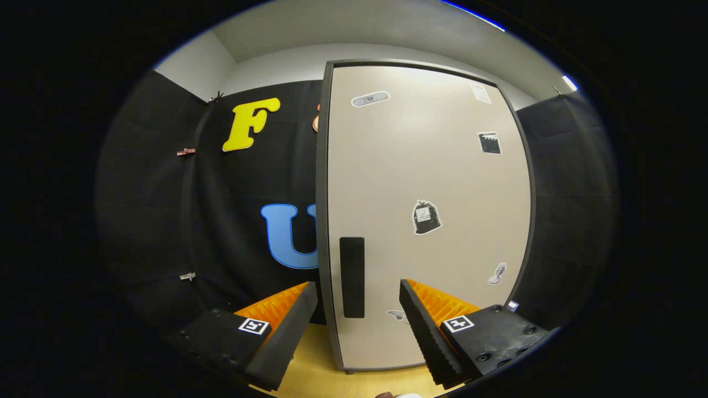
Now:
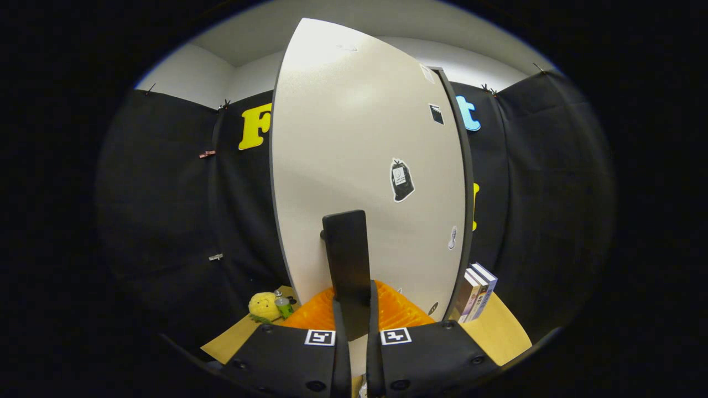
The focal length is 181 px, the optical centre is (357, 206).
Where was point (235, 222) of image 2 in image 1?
[211, 237]
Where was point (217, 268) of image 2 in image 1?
[191, 289]
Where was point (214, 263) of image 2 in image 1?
[187, 283]
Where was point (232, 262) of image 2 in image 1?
[206, 283]
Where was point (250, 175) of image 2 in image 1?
[232, 182]
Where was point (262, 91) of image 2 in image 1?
[260, 86]
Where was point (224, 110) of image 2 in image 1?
[214, 103]
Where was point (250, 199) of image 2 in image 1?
[229, 212]
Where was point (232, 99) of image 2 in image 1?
[226, 92]
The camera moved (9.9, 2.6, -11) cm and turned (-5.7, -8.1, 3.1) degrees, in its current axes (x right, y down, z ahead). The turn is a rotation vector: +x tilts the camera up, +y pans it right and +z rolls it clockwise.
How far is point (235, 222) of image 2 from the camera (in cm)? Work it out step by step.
In image 1: (211, 237)
Lens distortion: too large to triangulate
Depth by eye ≈ 81.1 cm
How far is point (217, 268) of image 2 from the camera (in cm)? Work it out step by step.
In image 1: (191, 289)
Lens distortion: too large to triangulate
Depth by eye ≈ 73.3 cm
